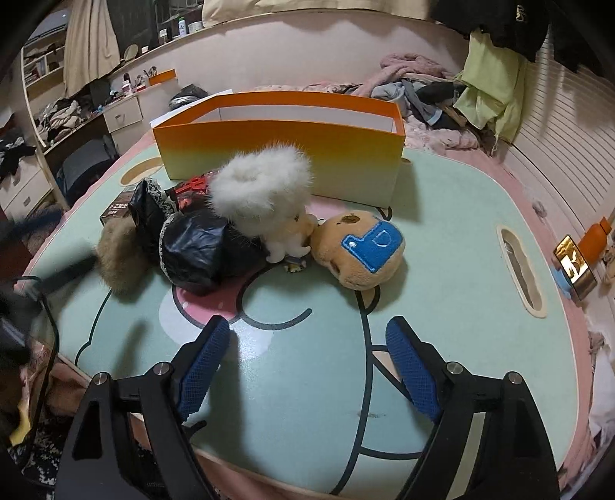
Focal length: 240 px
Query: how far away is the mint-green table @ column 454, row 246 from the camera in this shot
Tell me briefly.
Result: Close to 16.3 cm.
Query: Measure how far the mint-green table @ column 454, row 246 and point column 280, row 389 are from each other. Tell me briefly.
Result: Roughly 16.3 cm.
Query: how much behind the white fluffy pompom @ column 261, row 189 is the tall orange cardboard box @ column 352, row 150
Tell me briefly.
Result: Roughly 4.6 cm farther from the camera.
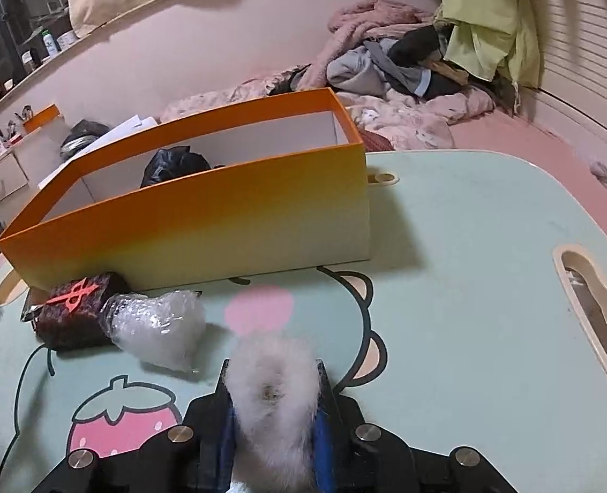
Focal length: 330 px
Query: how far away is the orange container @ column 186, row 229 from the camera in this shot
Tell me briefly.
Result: Close to 15.4 cm.
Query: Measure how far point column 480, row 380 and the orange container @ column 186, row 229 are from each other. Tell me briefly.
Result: Roughly 14.9 cm.
